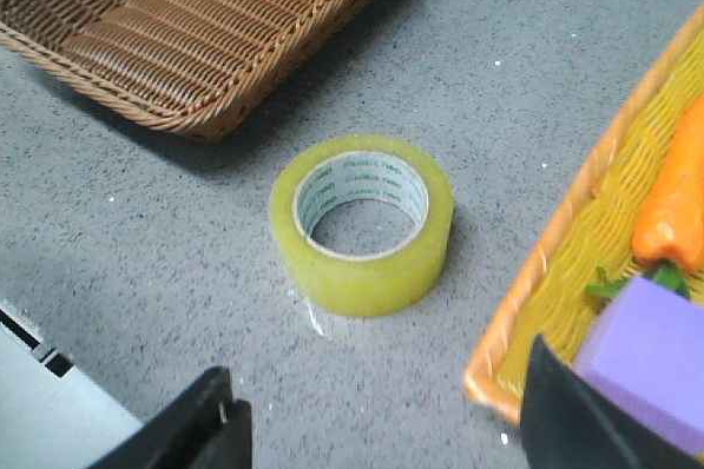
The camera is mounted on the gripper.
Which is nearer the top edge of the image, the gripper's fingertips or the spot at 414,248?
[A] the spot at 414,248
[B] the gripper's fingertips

[A] the spot at 414,248

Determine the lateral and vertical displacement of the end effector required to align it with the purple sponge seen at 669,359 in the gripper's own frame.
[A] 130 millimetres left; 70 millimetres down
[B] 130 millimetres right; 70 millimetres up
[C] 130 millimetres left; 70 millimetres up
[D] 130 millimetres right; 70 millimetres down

[D] 130 millimetres right; 70 millimetres down

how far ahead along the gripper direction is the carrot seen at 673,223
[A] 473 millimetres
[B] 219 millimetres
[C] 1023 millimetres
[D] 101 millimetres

[B] 219 millimetres

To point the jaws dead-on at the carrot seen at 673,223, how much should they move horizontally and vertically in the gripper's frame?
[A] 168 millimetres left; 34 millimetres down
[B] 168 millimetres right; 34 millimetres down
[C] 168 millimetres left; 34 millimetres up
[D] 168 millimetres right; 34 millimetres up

[B] 168 millimetres right; 34 millimetres down

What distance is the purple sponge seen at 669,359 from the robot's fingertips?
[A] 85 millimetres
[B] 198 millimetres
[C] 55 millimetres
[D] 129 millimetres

[B] 198 millimetres

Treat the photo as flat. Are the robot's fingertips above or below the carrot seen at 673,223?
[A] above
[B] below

[B] below

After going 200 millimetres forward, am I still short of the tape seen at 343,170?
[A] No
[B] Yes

[B] Yes

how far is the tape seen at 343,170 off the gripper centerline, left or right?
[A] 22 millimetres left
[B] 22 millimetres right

[A] 22 millimetres left

